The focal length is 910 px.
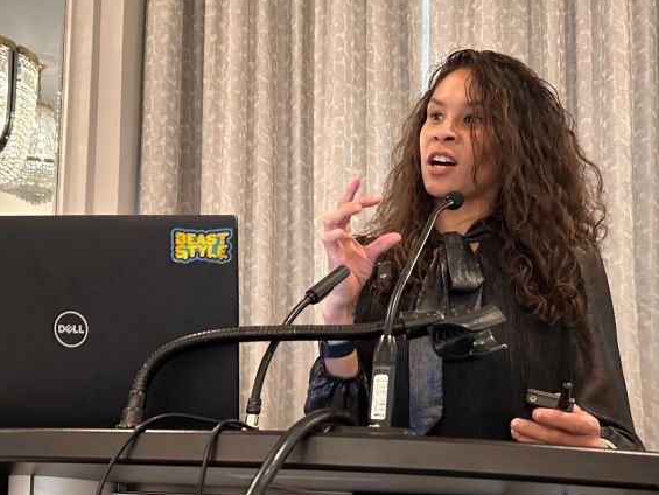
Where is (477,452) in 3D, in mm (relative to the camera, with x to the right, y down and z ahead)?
(109, 151, 660)

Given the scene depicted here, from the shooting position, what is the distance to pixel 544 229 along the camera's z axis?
152 centimetres

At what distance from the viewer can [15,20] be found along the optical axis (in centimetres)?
264

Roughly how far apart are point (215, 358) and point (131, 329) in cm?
8

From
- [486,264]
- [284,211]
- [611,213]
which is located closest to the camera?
[486,264]

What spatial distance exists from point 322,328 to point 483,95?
0.87m

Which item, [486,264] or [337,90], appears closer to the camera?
[486,264]

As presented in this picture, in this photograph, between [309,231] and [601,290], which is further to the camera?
[309,231]

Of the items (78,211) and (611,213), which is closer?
(611,213)

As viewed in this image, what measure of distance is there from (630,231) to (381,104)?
0.71 meters

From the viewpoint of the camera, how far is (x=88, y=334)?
0.88m

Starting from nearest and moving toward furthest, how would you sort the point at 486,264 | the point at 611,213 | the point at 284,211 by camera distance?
1. the point at 486,264
2. the point at 611,213
3. the point at 284,211

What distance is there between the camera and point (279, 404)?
7.75 ft

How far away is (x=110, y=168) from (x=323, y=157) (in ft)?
1.97

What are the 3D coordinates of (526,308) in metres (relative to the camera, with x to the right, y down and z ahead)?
(0.32, 0.10, 1.44)

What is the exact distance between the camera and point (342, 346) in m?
1.26

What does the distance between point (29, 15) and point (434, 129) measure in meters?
1.57

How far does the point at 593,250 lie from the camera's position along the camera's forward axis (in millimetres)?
1561

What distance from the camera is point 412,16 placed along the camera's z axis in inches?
94.6

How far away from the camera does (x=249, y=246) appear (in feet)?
8.04

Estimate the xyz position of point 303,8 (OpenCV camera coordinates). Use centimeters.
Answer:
(-7, -66, 251)

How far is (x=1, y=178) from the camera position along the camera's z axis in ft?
8.45

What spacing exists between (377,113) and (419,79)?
0.49ft
